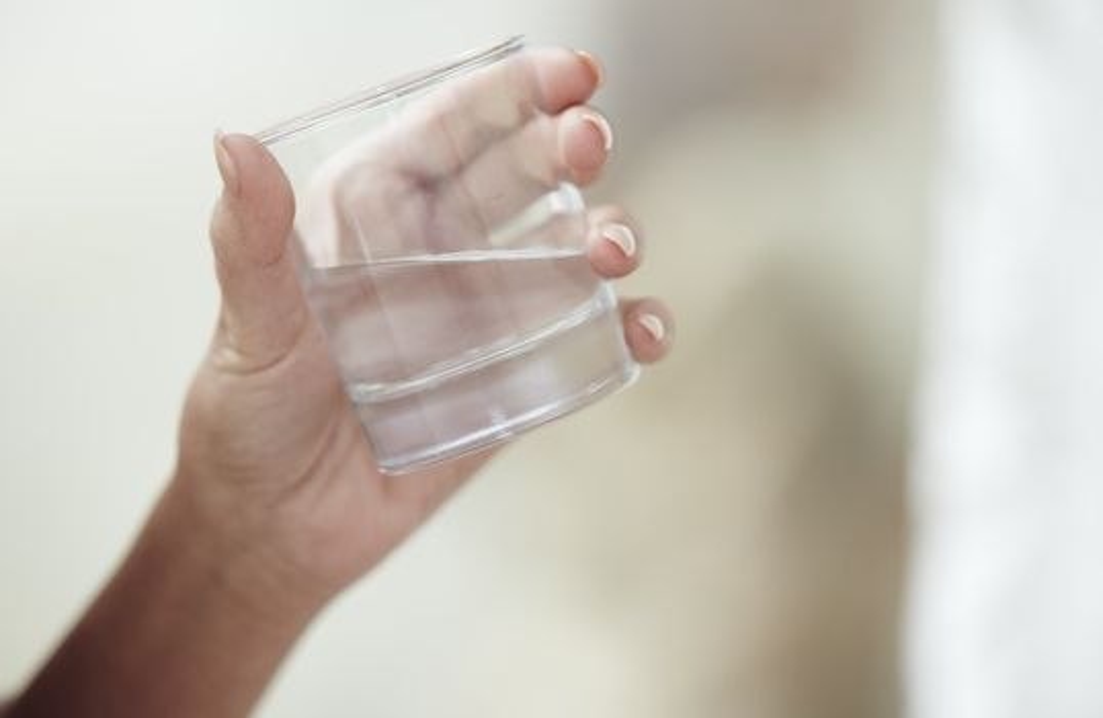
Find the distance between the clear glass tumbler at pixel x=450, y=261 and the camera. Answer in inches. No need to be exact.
21
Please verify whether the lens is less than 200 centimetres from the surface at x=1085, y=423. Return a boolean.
true
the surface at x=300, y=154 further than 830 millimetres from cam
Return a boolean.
false
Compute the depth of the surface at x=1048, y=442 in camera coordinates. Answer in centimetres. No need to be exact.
79
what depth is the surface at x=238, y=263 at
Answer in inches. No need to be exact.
23
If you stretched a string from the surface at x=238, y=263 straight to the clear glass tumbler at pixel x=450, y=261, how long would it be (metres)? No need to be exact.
0.07
